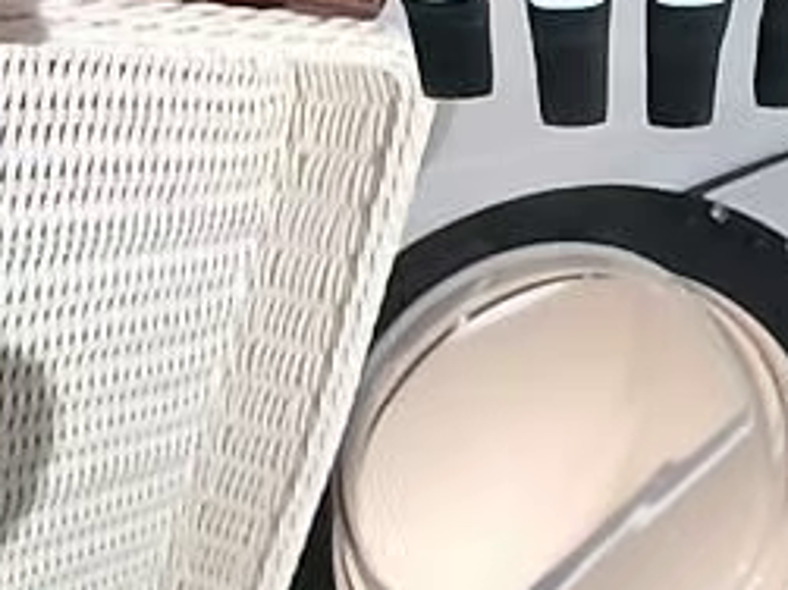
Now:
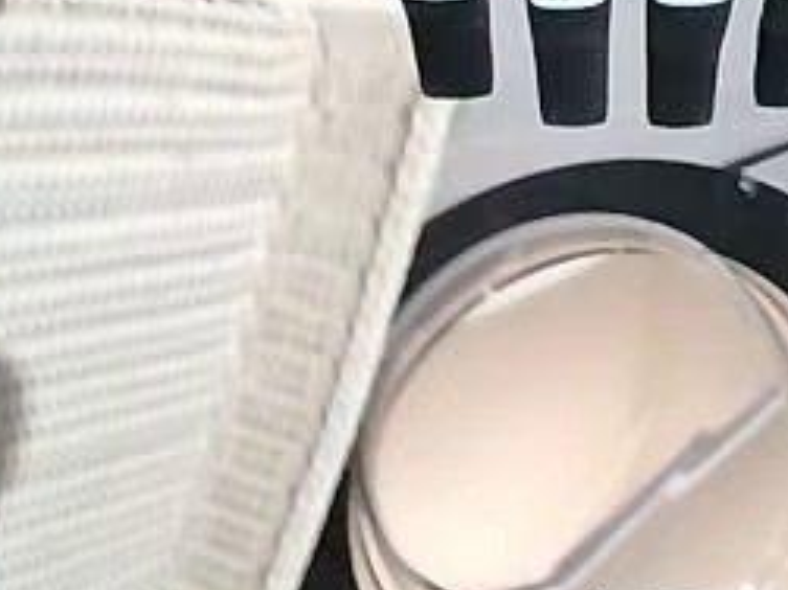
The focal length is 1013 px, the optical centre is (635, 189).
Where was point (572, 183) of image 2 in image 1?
[546, 209]
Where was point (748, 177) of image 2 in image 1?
[718, 202]
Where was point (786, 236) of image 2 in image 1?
[754, 263]
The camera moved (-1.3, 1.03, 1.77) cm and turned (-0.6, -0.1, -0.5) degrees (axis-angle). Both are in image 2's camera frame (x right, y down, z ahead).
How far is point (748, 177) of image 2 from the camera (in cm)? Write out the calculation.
Match in image 1: (718, 202)
Lens distortion: small
Corrected for the turn = (718, 202) rotated by (0.6, 0.1, 0.5) degrees = (720, 192)
Parallax in x = 720 − 748 = -28 px
Pixels from centre = 720 − 635 = 85 px
Depth = (focal length × move right − pixels from centre × move ahead) / parallax = (1013 × (-1.3) − 85 × 1.77) / (-28) = (-1316.9 − 150.45) / (-28) = -1467.35 / (-28) = 52.4 cm
